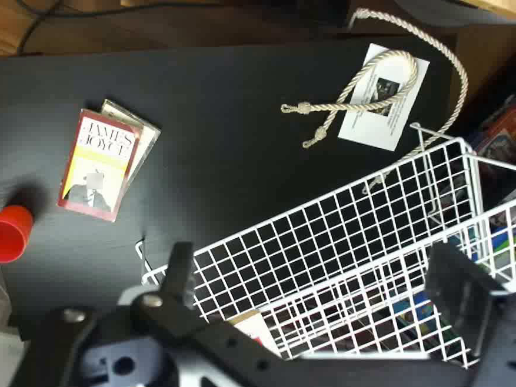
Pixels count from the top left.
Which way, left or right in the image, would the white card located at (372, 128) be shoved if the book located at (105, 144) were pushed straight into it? right
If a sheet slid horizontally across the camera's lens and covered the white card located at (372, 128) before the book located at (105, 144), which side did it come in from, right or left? right
